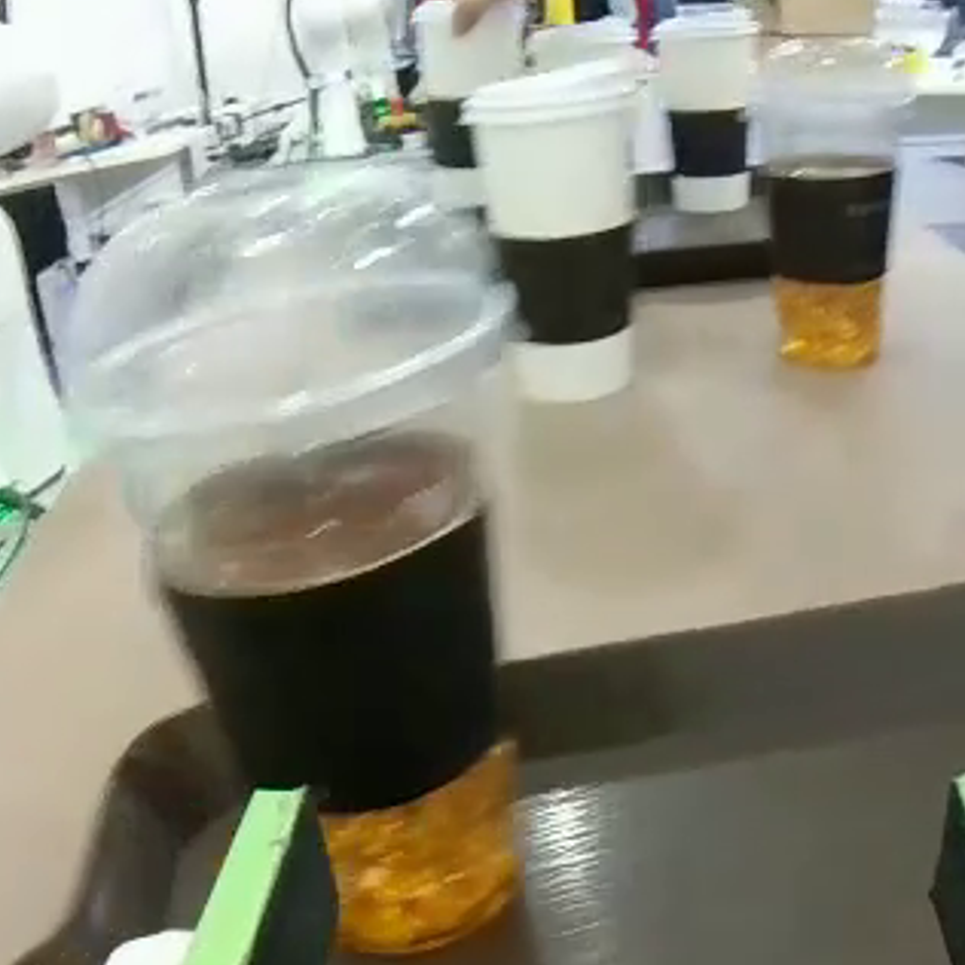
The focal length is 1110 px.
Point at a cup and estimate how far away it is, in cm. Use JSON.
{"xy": [557, 129], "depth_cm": 51.1}
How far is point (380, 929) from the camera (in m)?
0.251
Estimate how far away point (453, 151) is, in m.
0.878
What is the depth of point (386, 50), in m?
2.862
